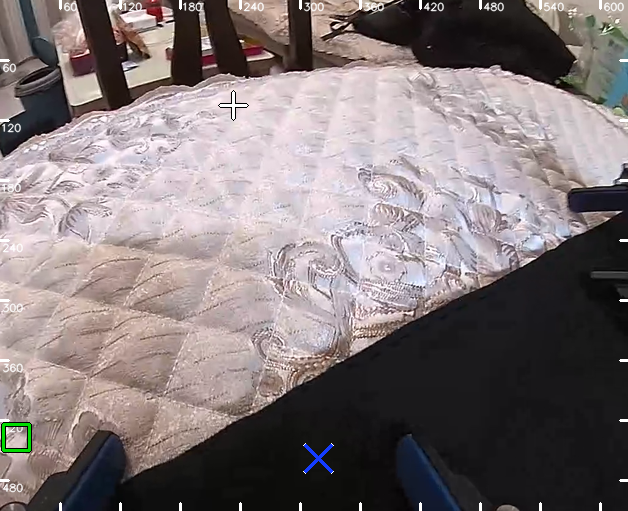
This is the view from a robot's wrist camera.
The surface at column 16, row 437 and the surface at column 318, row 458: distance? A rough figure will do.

Close to 105 mm.

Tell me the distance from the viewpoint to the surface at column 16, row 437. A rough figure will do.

It's 89 mm away.

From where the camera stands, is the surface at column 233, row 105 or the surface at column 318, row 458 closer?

That would be the surface at column 318, row 458.

